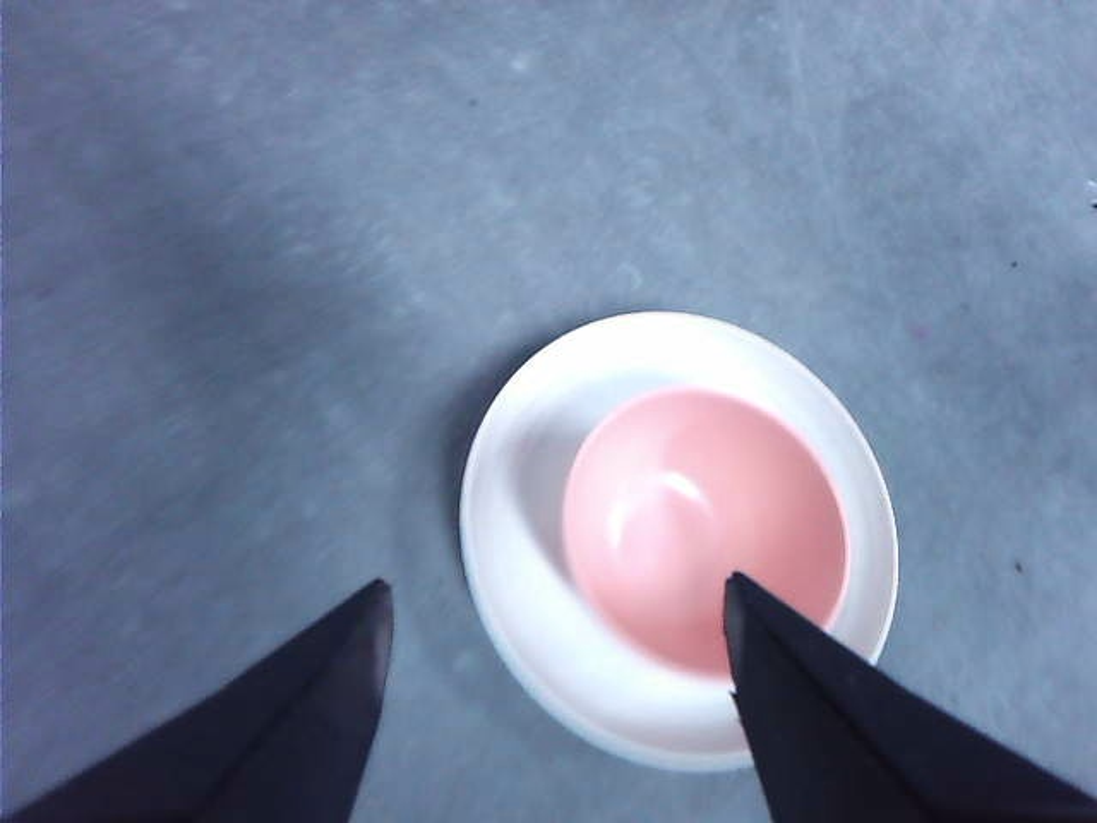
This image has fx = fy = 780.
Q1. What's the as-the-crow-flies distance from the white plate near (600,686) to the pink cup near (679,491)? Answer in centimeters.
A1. Approx. 9.7 cm

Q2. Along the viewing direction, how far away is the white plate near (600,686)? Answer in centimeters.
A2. Approx. 32.8 cm

